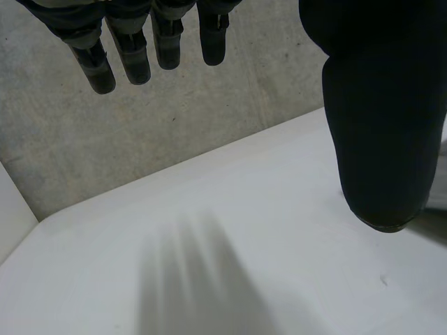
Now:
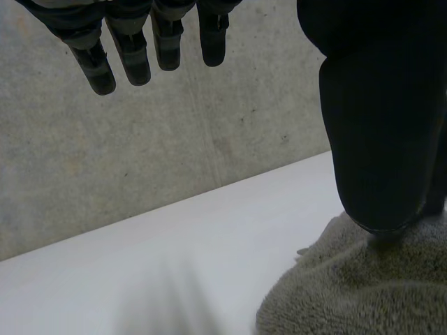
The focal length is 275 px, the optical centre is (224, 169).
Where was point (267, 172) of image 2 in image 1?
[314, 111]
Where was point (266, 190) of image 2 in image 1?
[318, 124]
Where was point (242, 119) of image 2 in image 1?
[286, 55]
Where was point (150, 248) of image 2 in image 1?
[210, 181]
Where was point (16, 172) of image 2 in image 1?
[72, 121]
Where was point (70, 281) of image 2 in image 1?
[139, 212]
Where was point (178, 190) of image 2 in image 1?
[225, 133]
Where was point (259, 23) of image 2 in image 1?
out of view
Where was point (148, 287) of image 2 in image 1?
[218, 209]
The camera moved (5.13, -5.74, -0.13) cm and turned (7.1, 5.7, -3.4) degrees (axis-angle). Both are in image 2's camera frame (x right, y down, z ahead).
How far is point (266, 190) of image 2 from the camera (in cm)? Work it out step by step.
Same point in image 1: (318, 124)
Lens distortion: small
Without the rotation = (318, 124) rotated by (-7.1, -5.7, 3.4) degrees = (289, 164)
Shift in y = 164 - 190 = -26 px
Pixels from centre = 164 - 169 = -5 px
Depth = (focal length * move down - pixels from centre * move ahead) / shift = (275 * (-5.74) - (-5) * (-0.13)) / (-26) = (-1578.5 - 0.65) / (-26) = -1579.15 / (-26) = 60.7 cm
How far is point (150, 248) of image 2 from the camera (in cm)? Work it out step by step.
Same point in image 1: (210, 181)
Lens distortion: small
Without the rotation = (210, 181) rotated by (-7.1, -5.7, 3.4) degrees = (180, 214)
Shift in y = 214 - 248 = -34 px
Pixels from centre = 214 - 169 = 45 px
Depth = (focal length * move down - pixels from centre * move ahead) / shift = (275 * (-5.74) - 45 * (-0.13)) / (-34) = (-1578.5 - (-5.85)) / (-34) = -1572.65 / (-34) = 46.3 cm
